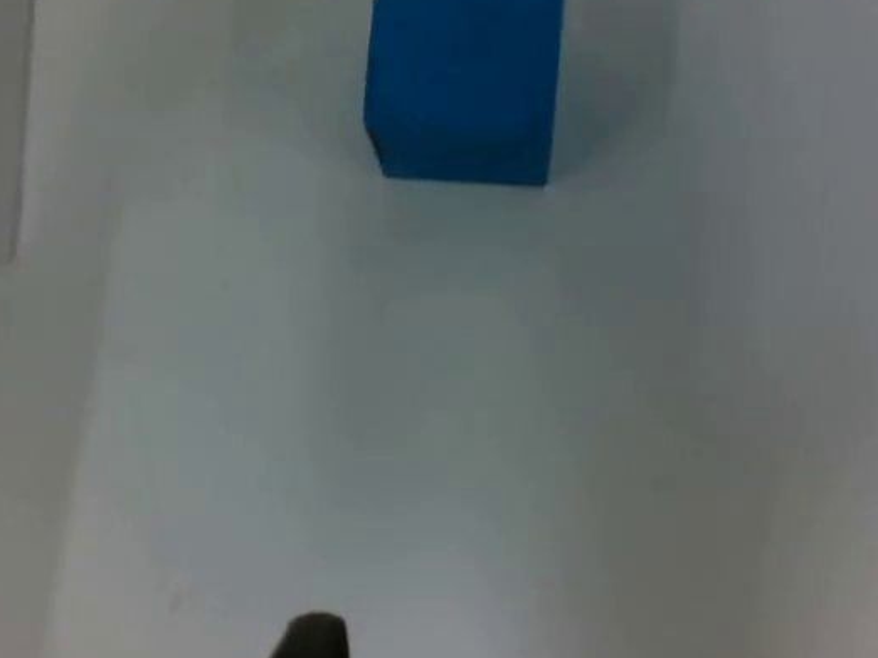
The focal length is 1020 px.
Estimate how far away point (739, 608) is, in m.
0.284
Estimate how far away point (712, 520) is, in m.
0.286
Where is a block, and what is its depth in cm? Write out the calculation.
Pixel: (465, 74)
Edges: (367, 71), (557, 82)
Size in the image = sqrt((557 - 367)**2 + (82 - 71)**2) = 190 px
Real size ~ 4.6 cm
Distance from the camera = focal length * real size / size in the image = 1020 * 4.6 / 190 = 24.7 cm
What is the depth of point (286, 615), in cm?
29.8
